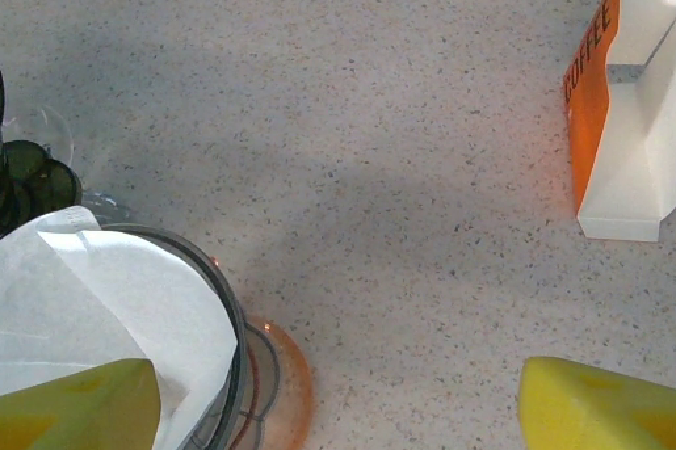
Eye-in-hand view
1. Please say if the coffee filter @ column 79, row 307 is on the left or right of the tool.
Left.
2. Along the approach direction, how far must the gripper still advance to reach the coffee filter @ column 79, row 307? Measure in cm. A rough figure will do.
9 cm.
